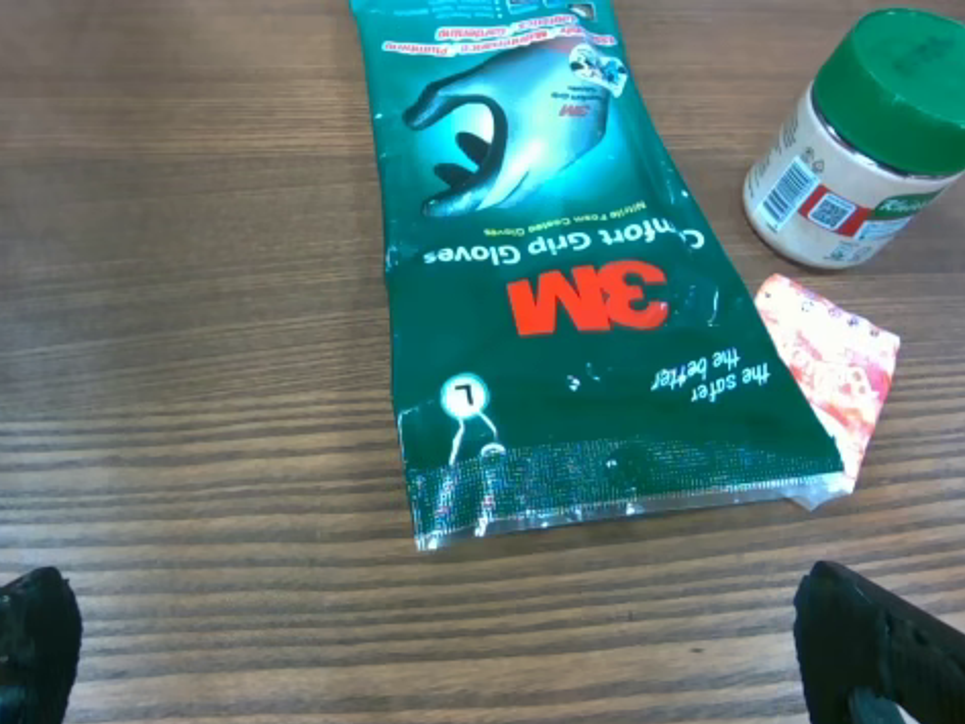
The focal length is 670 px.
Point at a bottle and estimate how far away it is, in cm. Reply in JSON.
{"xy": [910, 102], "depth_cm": 22.8}
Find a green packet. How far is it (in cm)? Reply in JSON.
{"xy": [598, 398], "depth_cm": 22.0}
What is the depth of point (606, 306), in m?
0.236
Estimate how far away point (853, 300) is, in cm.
29.0
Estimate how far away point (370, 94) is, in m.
0.299
